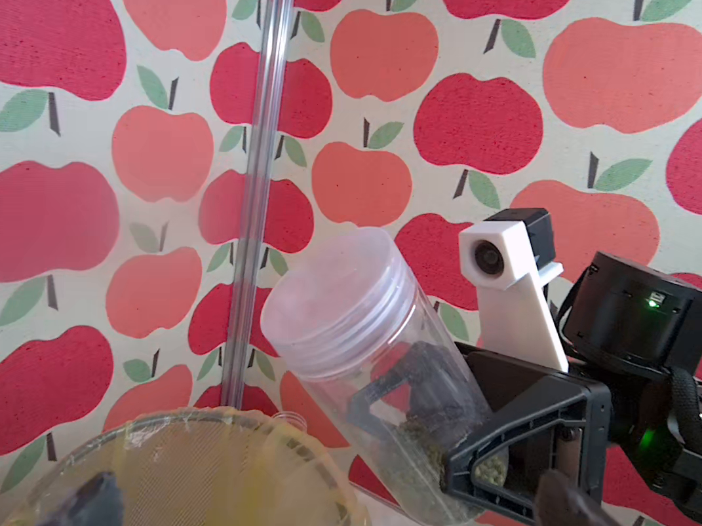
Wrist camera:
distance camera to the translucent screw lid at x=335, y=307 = 0.157 m
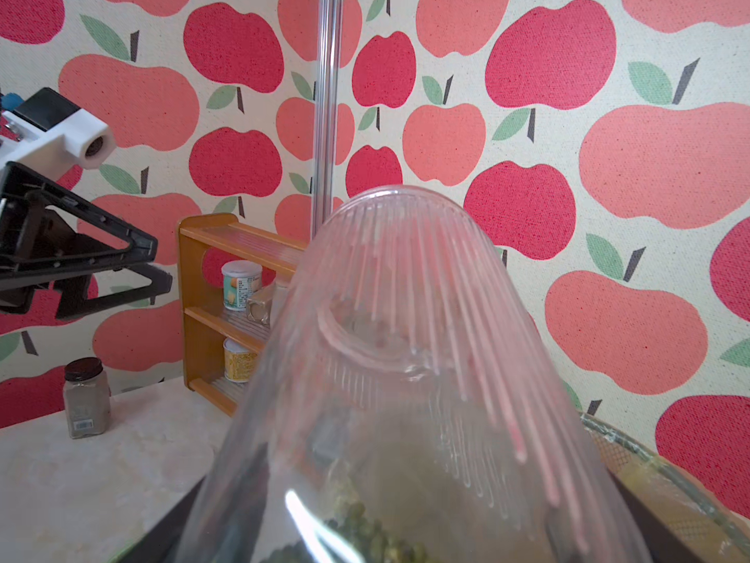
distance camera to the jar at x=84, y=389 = 0.521 m
